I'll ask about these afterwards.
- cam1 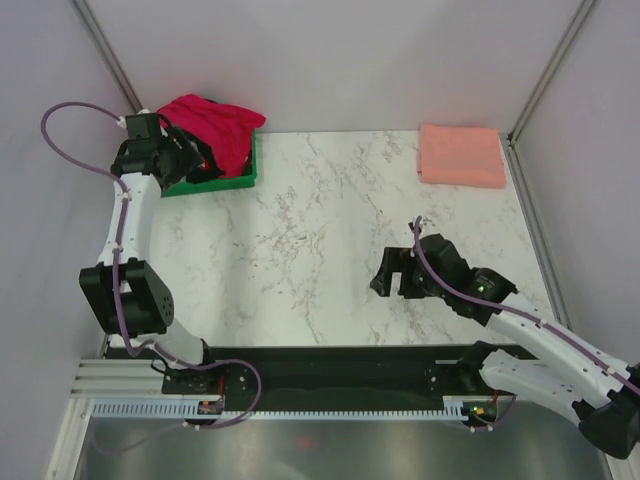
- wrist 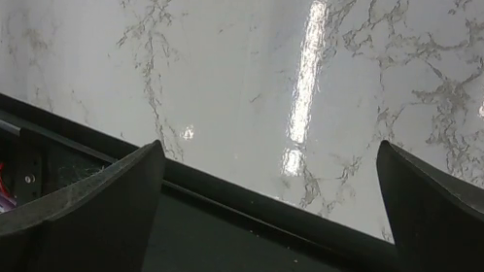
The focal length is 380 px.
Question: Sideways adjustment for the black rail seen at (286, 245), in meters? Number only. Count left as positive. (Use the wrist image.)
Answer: -0.012

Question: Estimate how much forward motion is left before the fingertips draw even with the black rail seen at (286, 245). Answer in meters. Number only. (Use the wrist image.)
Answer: 0.031

